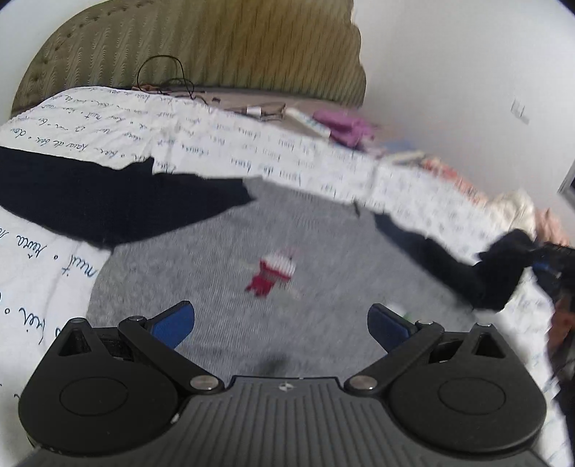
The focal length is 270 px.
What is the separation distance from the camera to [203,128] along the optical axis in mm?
462

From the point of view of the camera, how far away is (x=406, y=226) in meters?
0.45

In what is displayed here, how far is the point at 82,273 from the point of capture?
17.7 cm

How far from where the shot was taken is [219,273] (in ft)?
0.76

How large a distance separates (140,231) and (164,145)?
0.20 m

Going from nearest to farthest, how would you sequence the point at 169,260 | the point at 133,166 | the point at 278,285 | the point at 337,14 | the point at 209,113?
the point at 169,260
the point at 278,285
the point at 133,166
the point at 209,113
the point at 337,14

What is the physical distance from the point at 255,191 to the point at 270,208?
0.122ft

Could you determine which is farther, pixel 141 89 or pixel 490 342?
pixel 141 89

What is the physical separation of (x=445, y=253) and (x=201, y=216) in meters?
0.34

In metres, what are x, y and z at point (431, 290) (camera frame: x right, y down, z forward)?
(0.195, 0.076, 0.324)

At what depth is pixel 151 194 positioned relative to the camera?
271 millimetres

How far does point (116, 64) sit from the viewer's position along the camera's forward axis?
57.7 centimetres

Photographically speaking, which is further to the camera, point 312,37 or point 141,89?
point 312,37

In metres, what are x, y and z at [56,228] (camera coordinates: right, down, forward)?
(-0.225, -0.007, 0.192)

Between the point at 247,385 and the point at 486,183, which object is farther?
the point at 486,183

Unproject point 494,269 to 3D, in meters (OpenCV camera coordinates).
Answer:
(0.282, 0.047, 0.286)

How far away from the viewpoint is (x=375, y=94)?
6.087 feet

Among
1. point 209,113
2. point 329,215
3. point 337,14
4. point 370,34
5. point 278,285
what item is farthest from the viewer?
point 370,34

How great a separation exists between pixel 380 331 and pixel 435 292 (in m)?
0.26

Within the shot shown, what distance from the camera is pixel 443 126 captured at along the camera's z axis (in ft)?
5.35

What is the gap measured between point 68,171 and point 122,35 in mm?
617

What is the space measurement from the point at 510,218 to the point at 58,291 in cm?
102.2

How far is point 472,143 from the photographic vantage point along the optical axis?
154.4 cm
